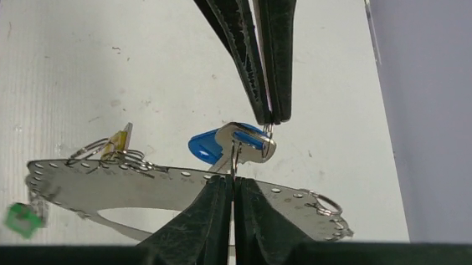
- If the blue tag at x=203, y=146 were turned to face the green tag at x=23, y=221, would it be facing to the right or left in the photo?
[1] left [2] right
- [1]
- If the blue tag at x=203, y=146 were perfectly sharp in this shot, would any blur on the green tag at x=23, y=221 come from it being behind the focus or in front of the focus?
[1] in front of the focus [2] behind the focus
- [2]
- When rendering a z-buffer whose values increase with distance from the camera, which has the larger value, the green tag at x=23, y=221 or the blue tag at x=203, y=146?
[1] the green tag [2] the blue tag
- [1]
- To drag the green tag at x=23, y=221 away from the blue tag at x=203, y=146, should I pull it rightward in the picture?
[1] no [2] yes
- [1]
